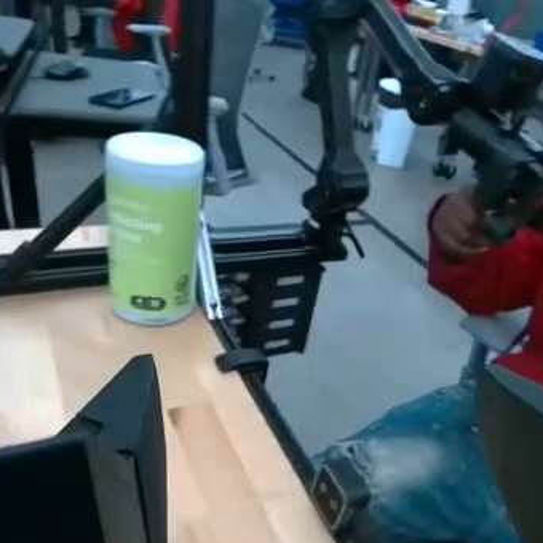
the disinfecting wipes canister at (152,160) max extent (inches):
9.1
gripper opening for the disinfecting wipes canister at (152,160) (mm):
100
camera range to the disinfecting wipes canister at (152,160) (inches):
21.8
